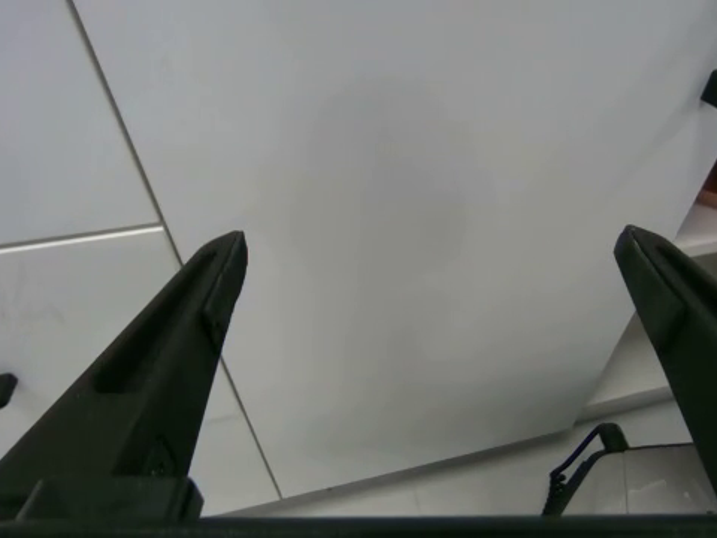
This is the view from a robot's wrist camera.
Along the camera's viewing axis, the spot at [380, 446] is 47.2 cm out.
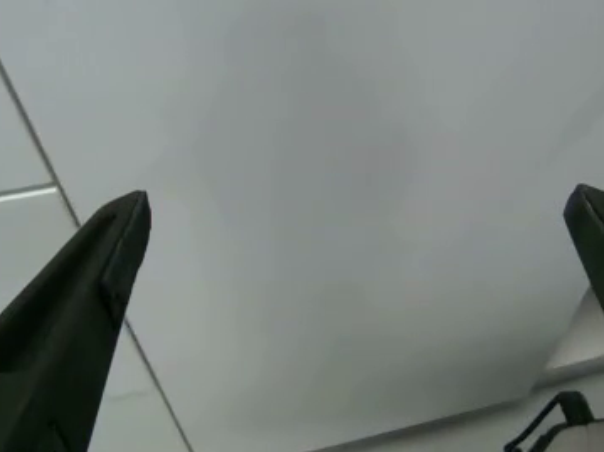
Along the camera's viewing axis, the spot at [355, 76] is 24.5 cm out.
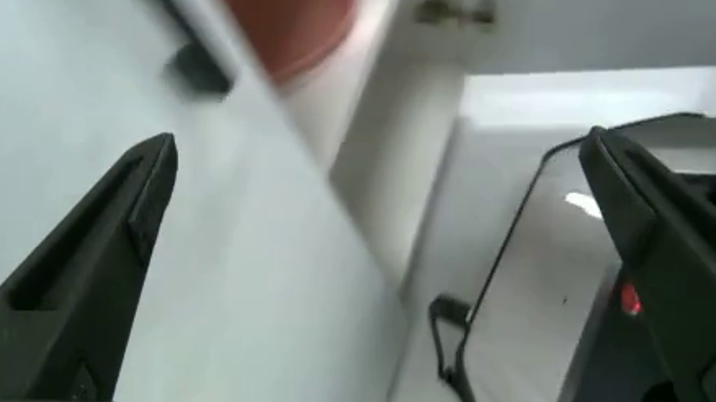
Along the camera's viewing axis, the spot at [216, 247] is 22.3 cm out.
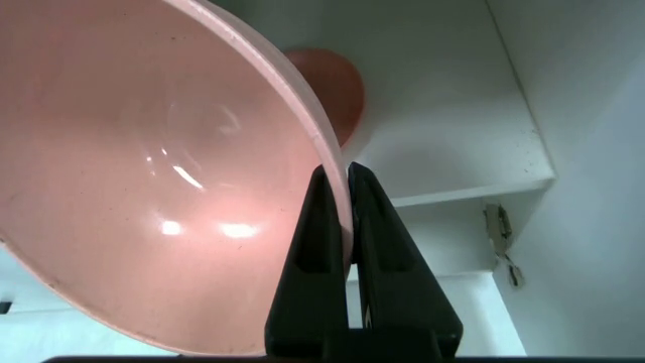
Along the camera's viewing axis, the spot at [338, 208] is 9.0 cm out.
